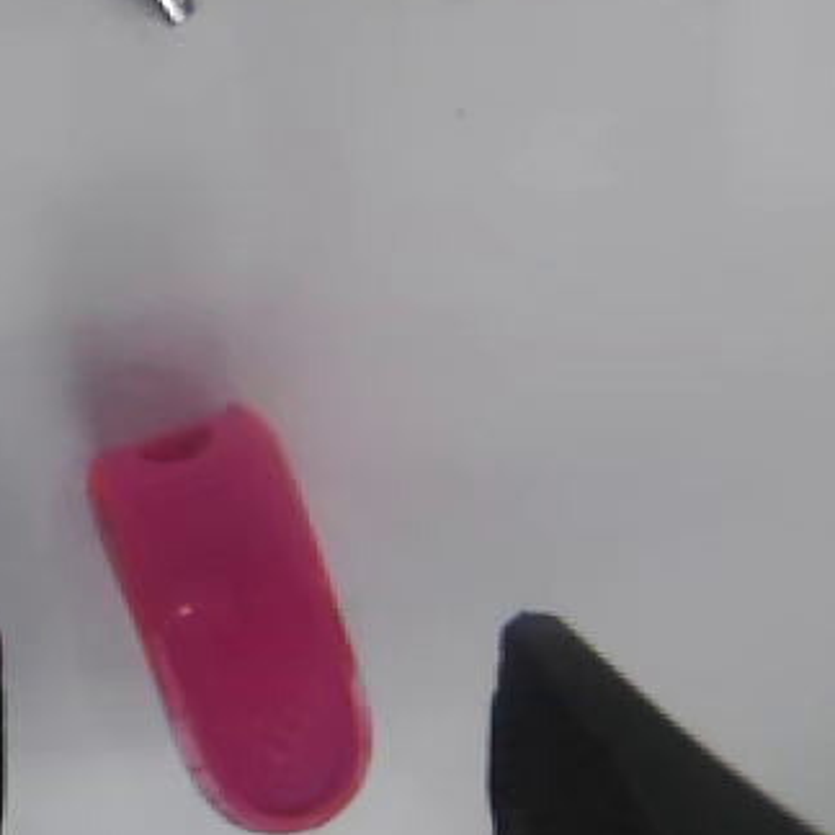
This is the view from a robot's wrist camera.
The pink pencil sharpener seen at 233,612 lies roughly 1.1 centimeters from the fingertips.
